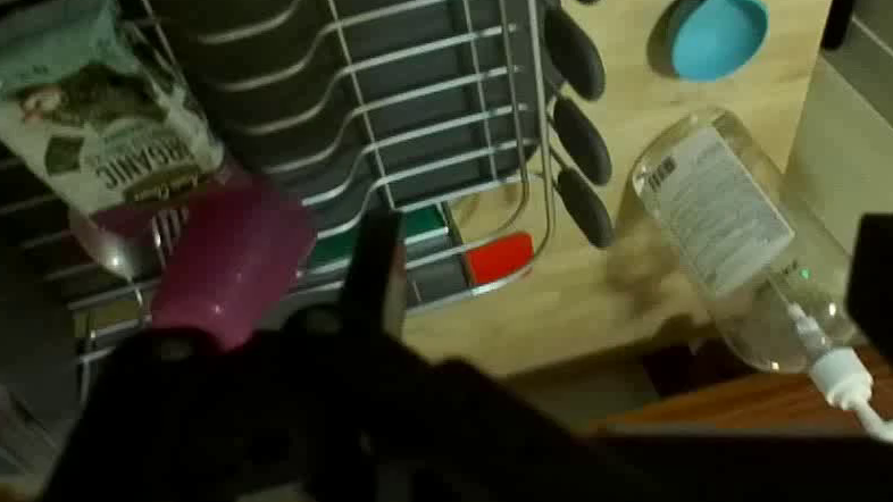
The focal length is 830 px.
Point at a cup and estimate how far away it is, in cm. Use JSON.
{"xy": [233, 264], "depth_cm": 44.8}
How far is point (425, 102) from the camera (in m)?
0.540
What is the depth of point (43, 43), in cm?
36.8
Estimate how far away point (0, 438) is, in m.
0.411
